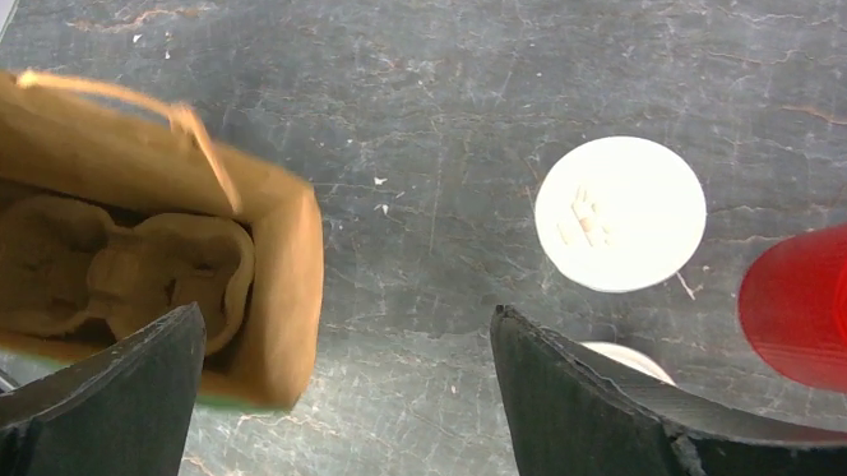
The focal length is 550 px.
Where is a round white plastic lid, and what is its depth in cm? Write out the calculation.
Pixel: (619, 202)
Edges: (620, 137), (620, 291)
Apparent size = 291 − 137 = 154 px
Actual size ≈ 8.9 cm
Depth = focal length × actual size / apparent size = 550 × 8.9 / 154 = 31.8 cm
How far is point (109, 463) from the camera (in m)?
0.091
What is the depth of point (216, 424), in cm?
50.1
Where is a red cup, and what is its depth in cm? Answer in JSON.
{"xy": [802, 306], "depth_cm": 29.4}
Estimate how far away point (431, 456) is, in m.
0.440
